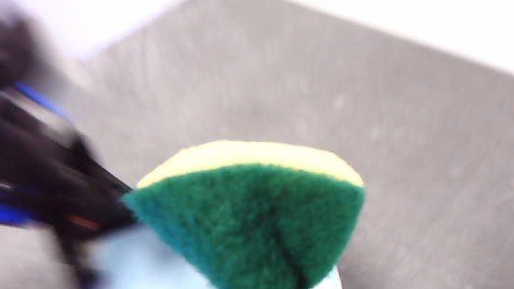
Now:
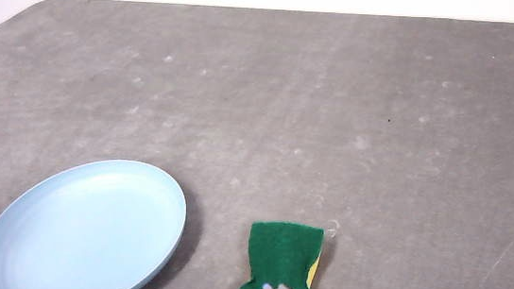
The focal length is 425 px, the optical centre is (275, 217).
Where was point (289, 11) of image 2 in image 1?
[491, 63]
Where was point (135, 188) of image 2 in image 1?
hidden
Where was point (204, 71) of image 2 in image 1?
[377, 129]
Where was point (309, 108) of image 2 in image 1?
[497, 221]
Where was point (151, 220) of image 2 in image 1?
out of view
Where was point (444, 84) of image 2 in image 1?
out of view
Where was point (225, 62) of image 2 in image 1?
[403, 122]
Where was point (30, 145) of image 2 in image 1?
hidden
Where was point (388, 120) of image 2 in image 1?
out of view
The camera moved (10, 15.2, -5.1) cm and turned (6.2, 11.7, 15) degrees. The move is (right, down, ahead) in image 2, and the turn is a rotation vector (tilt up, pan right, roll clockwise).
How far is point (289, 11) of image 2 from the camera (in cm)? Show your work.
In image 1: (491, 63)
Lens distortion: small
Without the rotation = (491, 63) rotated by (-6.2, -11.7, -15) degrees = (351, 87)
Disparity in y = 87 - 11 = 76 px
Pixels from centre = 87 - 217 = -130 px
Depth = (focal length × move down - pixels from centre × move ahead) / disparity = (425 × 15.2 - (-130) × (-5.1)) / 76 = (6460 - 663) / 76 = 5797 / 76 = 76.3 cm
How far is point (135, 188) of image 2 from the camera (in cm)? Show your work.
In image 1: hidden, so can't triangulate
Depth ≈ 47.6 cm
